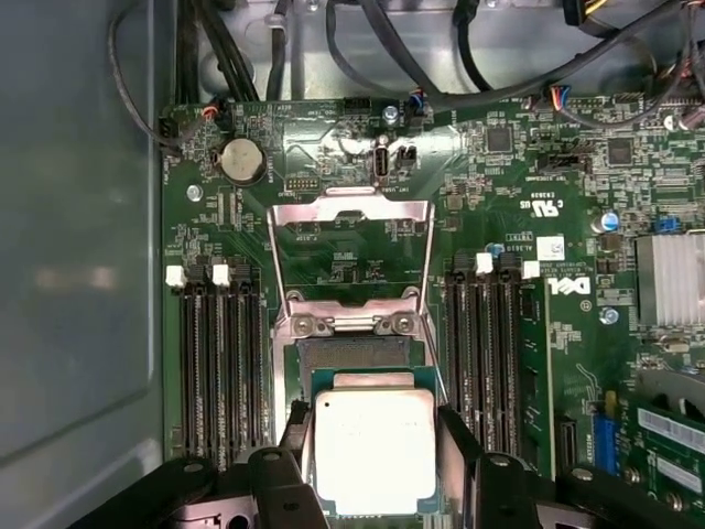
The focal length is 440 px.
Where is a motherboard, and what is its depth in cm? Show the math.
Location: (498, 217)
Opposite edges: (167, 285), (661, 285)
Size in pixels = 661 - 167 = 494 px
Actual size ~ 22.3 cm
Distance = focal length * actual size / size in pixels = 440 * 22.3 / 494 = 19.9 cm
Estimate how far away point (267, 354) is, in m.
0.206
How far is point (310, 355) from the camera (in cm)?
20.3
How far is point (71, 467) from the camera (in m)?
0.143
